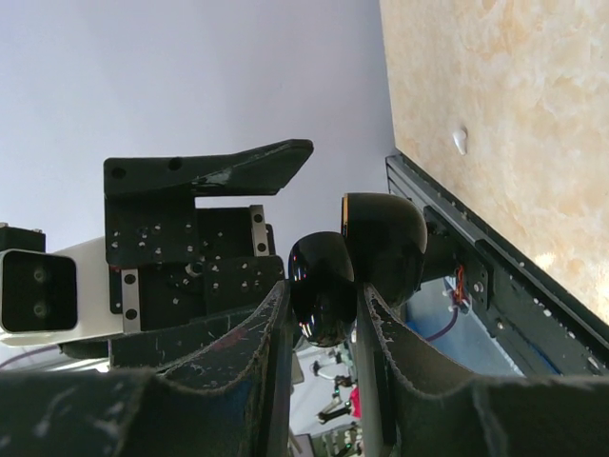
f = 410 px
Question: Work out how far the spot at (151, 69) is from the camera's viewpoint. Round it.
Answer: 28 inches

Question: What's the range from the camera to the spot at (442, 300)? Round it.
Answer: 28 inches

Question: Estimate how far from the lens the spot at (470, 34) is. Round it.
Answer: 16 inches

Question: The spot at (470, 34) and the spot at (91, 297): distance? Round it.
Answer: 16 inches

